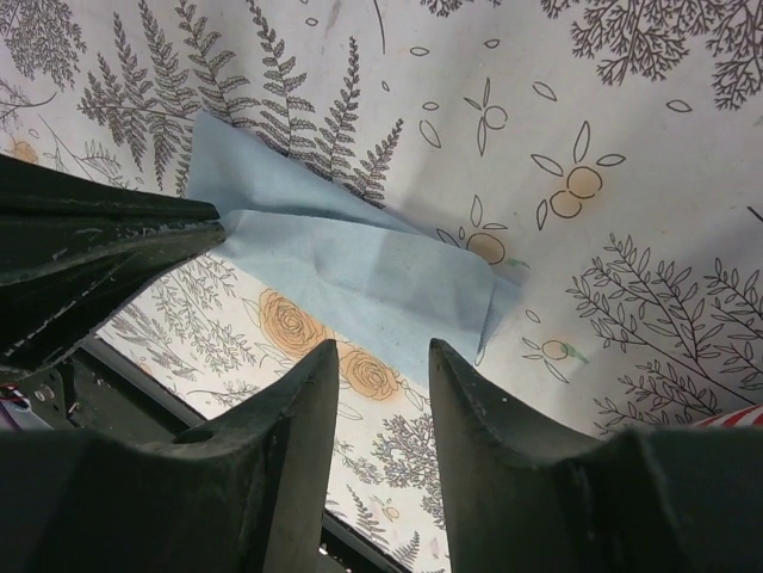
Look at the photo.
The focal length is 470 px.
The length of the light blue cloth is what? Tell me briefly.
My estimate is 14.0 cm.
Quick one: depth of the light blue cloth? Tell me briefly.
17.9 cm or so.
